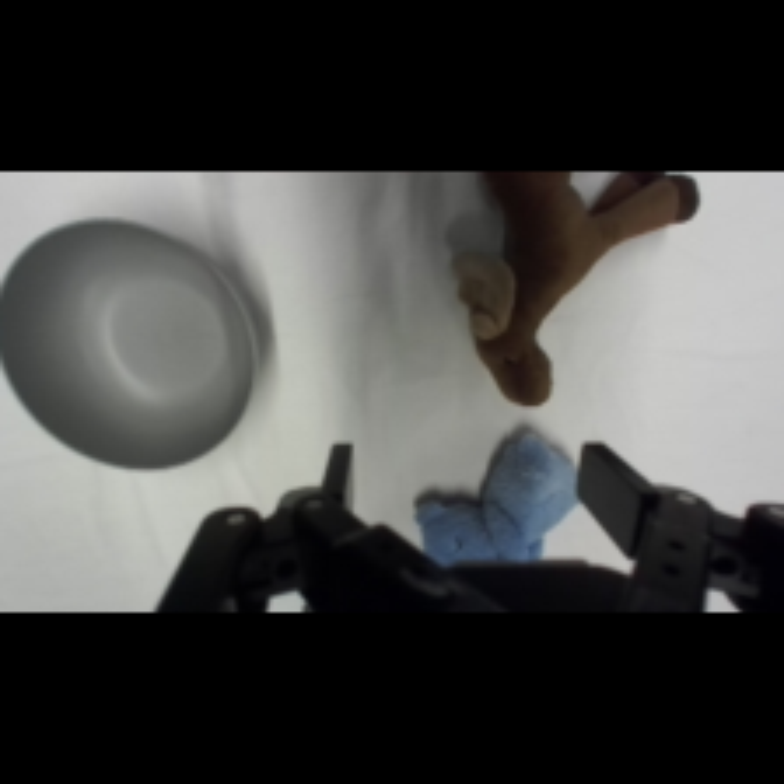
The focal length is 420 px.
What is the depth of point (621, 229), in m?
0.286
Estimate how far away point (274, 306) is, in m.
0.340
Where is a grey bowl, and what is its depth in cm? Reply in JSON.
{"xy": [127, 344], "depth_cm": 34.3}
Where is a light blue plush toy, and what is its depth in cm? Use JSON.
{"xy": [533, 488], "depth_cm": 34.1}
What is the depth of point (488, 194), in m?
0.318
